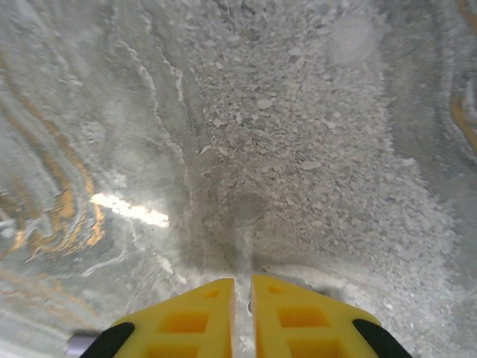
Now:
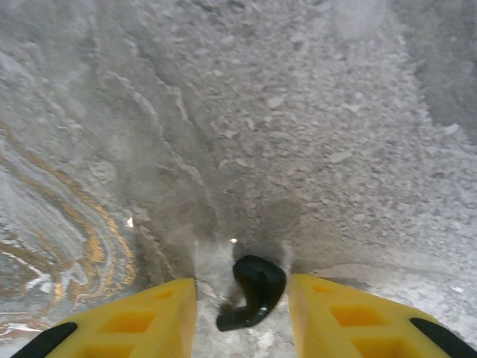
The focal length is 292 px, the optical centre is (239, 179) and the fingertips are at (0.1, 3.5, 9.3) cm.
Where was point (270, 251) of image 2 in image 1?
[231, 239]
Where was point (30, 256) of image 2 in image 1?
[1, 198]
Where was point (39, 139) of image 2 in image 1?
[37, 87]
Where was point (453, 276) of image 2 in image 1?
[387, 293]
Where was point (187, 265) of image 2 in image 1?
[152, 238]
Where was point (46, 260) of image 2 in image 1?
[15, 206]
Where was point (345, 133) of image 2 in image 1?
[319, 145]
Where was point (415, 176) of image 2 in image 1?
[371, 196]
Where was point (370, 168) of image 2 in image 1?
[335, 181]
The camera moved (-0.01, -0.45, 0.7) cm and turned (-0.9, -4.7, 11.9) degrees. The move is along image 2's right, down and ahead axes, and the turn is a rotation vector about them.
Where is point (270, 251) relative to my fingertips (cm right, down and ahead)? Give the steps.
In image 1: (231, 239)
Lens distortion: small
Corrected for the turn = (231, 239) rotated by (0.9, 4.7, -11.9) degrees = (267, 232)
Disparity in y = 232 − 251 = -19 px
Pixels from centre = 232 − 179 = 53 px
Depth = (focal length × move down − pixels from centre × move ahead) / disparity = (292 × (-0.45) − 53 × 0.7) / (-19) = (-131.4 − 37.1) / (-19) = -168.5 / (-19) = 8.9 cm
Right of the camera = (x − centre x) × depth / focal length = (270 − 239) × 8.9 / 292 = 0.9 cm
Down from the camera = (y − centre y) × depth / focal length = (251 − 179) × 8.9 / 292 = 2.2 cm
Offset = (right, down, depth) − fingertips = (0.9, 2.2, 8.9) − (0.1, 3.5, 9.3) = (0.8, -1.3, -0.4) cm
Is that point where the fingertips would close? maybe
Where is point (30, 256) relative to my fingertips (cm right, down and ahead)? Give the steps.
In image 1: (1, 198)
Lens distortion: small
Corrected for the turn = (1, 198) rotated by (0.9, 4.7, -11.9) degrees = (47, 236)
Disparity in y = 236 − 256 = -20 px
Pixels from centre = 236 − 179 = 57 px
Depth = (focal length × move down − pixels from centre × move ahead) / disparity = (292 × (-0.45) − 57 × 0.7) / (-20) = (-131.4 − 39.9) / (-20) = -171.3 / (-20) = 8.6 cm
Right of the camera = (x − centre x) × depth / focal length = (30 − 239) × 8.6 / 292 = -6.2 cm
Down from the camera = (y − centre y) × depth / focal length = (256 − 179) × 8.6 / 292 = 2.3 cm
Offset = (right, down, depth) − fingertips = (-6.2, 2.3, 8.6) − (0.1, 3.5, 9.3) = (-6.3, -1.2, -0.7) cm
Is that point where the fingertips would close? no
